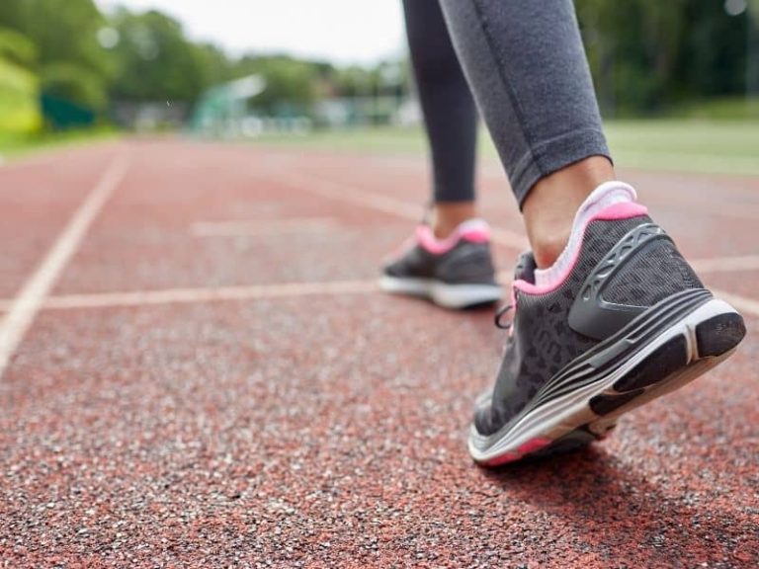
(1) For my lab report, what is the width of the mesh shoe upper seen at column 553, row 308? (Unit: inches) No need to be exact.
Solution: 3
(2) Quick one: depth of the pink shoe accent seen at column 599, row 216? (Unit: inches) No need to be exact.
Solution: 36
